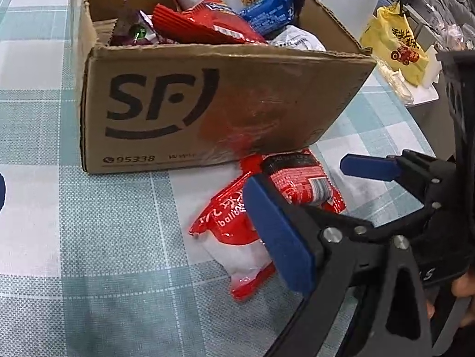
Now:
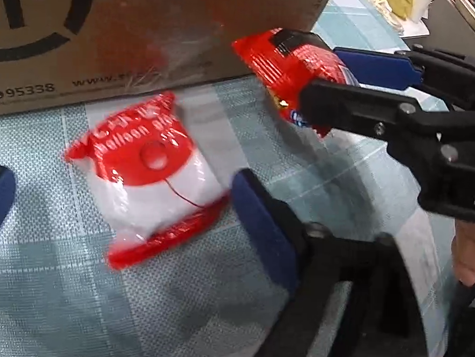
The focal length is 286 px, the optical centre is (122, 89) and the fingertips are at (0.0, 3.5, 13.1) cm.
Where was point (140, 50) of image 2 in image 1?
[221, 138]
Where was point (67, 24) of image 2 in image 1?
[185, 120]
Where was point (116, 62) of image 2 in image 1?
[203, 145]
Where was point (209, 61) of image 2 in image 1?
[261, 145]
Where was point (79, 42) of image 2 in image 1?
[186, 131]
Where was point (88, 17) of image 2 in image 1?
[200, 117]
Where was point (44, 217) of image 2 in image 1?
[139, 255]
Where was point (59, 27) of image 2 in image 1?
[178, 121]
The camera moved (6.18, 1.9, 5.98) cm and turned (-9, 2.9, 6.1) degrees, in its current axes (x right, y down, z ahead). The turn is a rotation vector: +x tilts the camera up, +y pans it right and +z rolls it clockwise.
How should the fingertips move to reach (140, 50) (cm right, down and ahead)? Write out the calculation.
In image 1: (221, 138)
Lens distortion: too large to triangulate
Estimated depth ≈ 16.9 cm
Right of the camera = (x − centre x) × depth ÷ focal length = (140 − 122) × 16.9 ÷ 286 = 1.1 cm
Down from the camera = (y − centre y) × depth ÷ focal length = (50 − 89) × 16.9 ÷ 286 = -2.3 cm
Offset = (right, down, depth) − fingertips = (1.1, -2.3, 16.9) − (0.0, 3.5, 13.1) = (1.1, -5.8, 3.8) cm
Between the fingers? no
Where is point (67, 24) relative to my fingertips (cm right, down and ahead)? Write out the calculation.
In image 1: (185, 120)
Lens distortion: small
With the camera's turn undone = (185, 120) rotated by (9, -2.9, -6.1) degrees = (170, 69)
Parallax in x = 170 − 67 = 103 px
Pixels from centre = 170 − 122 = 48 px
Depth = (focal length × move right − pixels from centre × move ahead) ÷ parallax = (286 × 6.18 − 48 × 5.98) ÷ 103 = (1767.48 − 287.04) ÷ 103 = 1480.44 ÷ 103 = 14.4 cm
Right of the camera ≈ -2.9 cm
Down from the camera ≈ -3.4 cm
Offset = (right, down, depth) − fingertips = (-2.9, -3.4, 14.4) − (0.0, 3.5, 13.1) = (-2.9, -6.9, 1.3) cm
Between the fingers? no
